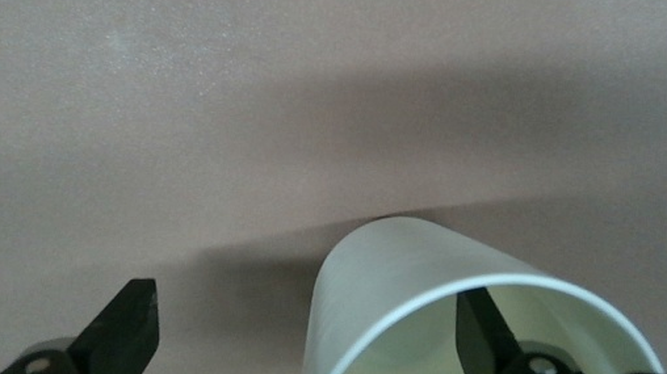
What's the image-vertical offset of the cup located at (401, 288) from the gripper's line in the wrist camera? (Unit: centimeters)
up 2.8
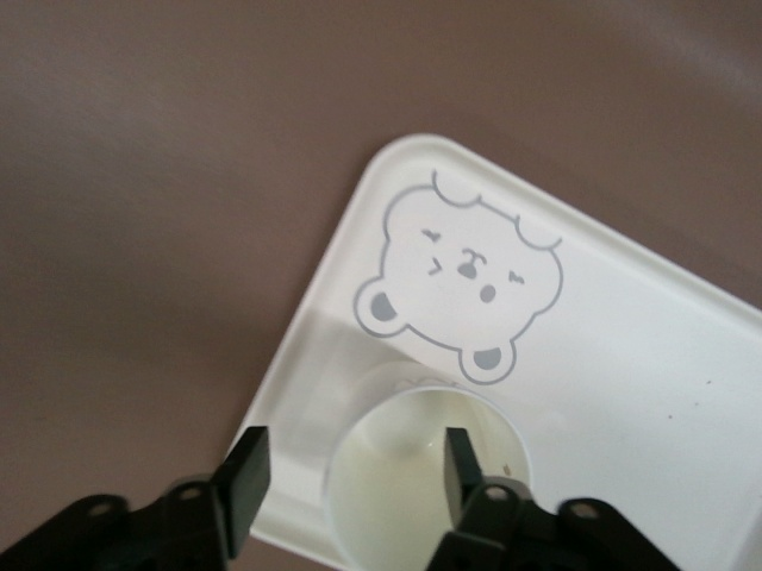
What's the image-vertical offset of the tray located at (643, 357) from the gripper's line in the wrist camera? (Unit: centimeters)
up 1.6
